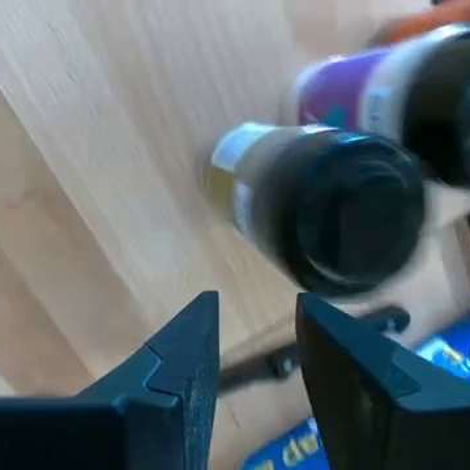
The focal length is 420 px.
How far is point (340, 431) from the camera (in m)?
0.077
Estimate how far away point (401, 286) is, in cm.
29.8
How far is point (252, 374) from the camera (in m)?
0.283
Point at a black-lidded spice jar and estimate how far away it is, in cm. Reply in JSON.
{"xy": [315, 187], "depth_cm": 10.0}
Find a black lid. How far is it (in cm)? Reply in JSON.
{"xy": [353, 217], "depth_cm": 10.2}
